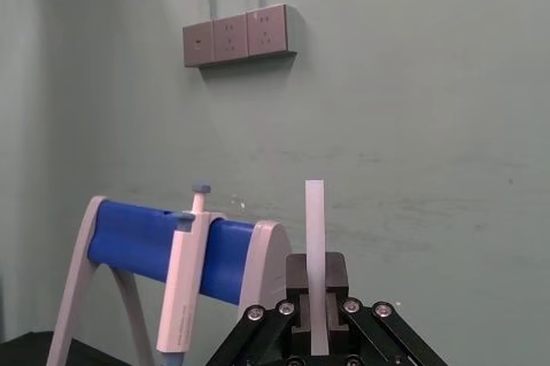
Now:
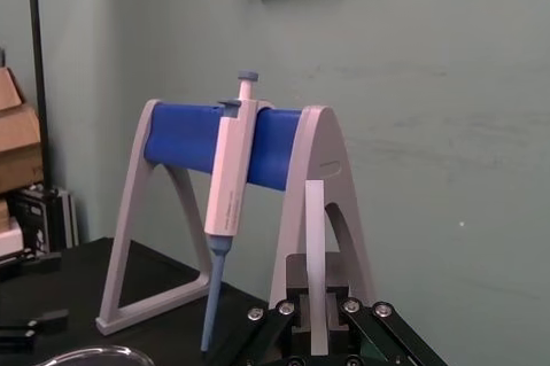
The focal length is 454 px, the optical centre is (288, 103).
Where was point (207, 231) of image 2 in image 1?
[159, 347]
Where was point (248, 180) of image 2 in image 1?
[200, 291]
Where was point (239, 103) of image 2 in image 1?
[193, 217]
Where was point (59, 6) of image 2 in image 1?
out of view
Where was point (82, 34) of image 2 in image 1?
[10, 100]
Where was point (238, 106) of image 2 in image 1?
[191, 220]
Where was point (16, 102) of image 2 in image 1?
out of view
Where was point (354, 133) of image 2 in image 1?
[295, 214]
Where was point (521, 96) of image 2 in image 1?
[447, 184]
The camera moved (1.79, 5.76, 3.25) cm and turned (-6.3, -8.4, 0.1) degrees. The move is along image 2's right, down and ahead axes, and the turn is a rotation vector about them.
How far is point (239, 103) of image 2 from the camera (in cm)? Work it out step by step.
Match in image 1: (193, 217)
Lens distortion: small
Corrected for the turn = (193, 217) rotated by (6.3, 8.4, -0.1) degrees = (262, 164)
Disparity in y = 164 − 103 = 61 px
Pixels from centre = 164 − 103 = 61 px
Depth = (focal length × move down − pixels from centre × move ahead) / disparity = (454 × 5.76 − 61 × 3.25) / 61 = (2615.04 − 198.25) / 61 = 2416.79 / 61 = 39.6 cm
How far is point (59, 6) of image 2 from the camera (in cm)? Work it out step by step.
Match in image 1: out of view, so can't triangulate
Depth by eye ≈ 162.2 cm
